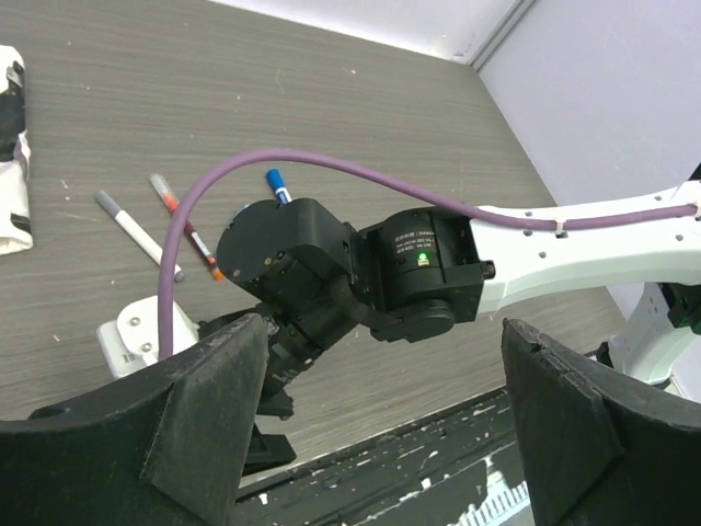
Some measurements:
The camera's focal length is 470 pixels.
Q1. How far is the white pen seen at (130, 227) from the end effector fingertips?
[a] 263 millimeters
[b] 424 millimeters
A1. [b] 424 millimeters

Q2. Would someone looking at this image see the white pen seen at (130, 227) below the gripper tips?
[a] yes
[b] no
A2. [b] no

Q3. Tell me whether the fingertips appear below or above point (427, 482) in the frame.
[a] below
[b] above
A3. [b] above

